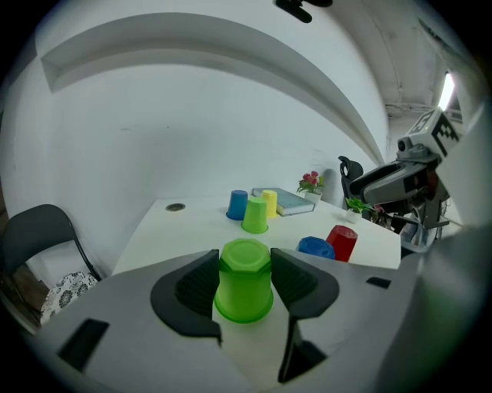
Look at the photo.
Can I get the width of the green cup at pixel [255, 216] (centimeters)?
5.2 centimeters

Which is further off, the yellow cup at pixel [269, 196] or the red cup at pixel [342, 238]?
the yellow cup

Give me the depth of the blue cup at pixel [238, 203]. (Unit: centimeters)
32.5 centimeters

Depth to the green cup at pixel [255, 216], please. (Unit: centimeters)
27.1 centimeters

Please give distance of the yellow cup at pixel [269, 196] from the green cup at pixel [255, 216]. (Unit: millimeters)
108 millimeters

